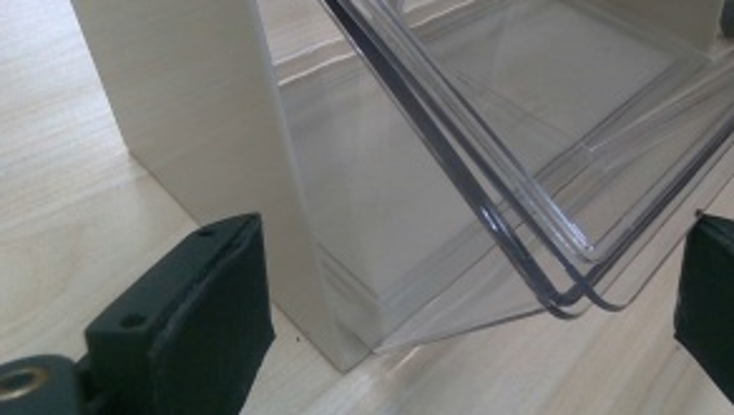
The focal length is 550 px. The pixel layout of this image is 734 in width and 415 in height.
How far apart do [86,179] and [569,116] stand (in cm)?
19.8

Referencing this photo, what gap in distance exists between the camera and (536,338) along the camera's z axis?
0.165m

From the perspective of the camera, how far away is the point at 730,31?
0.937ft

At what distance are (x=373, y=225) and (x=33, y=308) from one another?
104 millimetres

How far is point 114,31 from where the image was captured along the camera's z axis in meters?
0.158

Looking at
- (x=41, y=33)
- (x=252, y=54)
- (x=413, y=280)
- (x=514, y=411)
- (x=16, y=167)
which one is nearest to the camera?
(x=252, y=54)

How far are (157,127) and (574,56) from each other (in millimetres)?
208

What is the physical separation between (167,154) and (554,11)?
0.778 feet

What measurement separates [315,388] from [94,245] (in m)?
0.088

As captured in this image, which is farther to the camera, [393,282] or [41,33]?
[41,33]

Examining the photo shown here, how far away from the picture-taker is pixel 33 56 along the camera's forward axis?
0.254 meters

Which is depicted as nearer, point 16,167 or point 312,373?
point 312,373

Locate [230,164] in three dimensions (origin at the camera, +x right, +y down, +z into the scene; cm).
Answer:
(-3.4, -1.1, 14.1)

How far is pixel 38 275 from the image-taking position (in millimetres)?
176

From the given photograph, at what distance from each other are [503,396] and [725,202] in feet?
0.438

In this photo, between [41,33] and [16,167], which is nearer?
[16,167]

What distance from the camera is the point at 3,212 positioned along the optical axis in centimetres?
19.3

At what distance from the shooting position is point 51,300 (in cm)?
17.0

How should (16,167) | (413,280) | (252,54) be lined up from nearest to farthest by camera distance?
(252,54), (413,280), (16,167)

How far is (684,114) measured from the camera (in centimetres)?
24.6

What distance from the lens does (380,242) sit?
0.186 metres

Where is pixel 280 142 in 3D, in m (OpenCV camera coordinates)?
(-0.017, -0.013, 0.113)

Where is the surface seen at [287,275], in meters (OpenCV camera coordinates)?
(-0.021, 0.018, 0.150)
